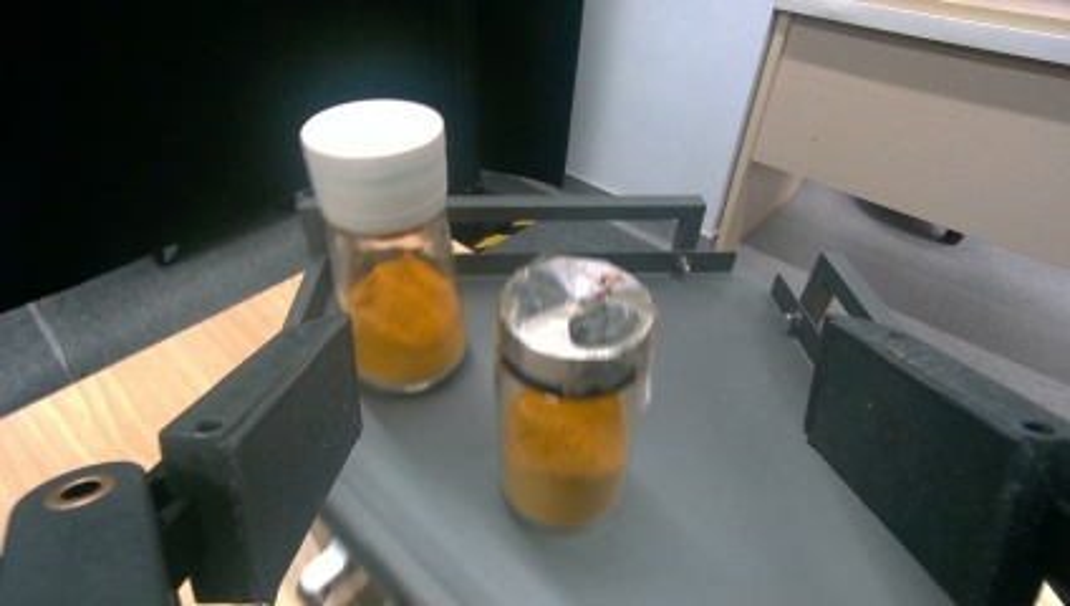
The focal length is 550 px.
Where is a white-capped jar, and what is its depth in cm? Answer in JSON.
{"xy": [372, 142], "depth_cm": 21.0}
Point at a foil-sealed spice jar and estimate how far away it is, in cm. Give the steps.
Pixel: (576, 311)
Endpoints: (497, 387), (646, 397)
Size in the image = √((646 − 497)² + (397 − 387)²) = 149 px
Actual size ≈ 5.3 cm
Depth = focal length × actual size / size in the image = 550 × 5.3 / 149 = 19.6 cm
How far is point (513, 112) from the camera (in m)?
1.814
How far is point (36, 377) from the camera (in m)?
1.272
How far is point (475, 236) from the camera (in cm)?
181.0
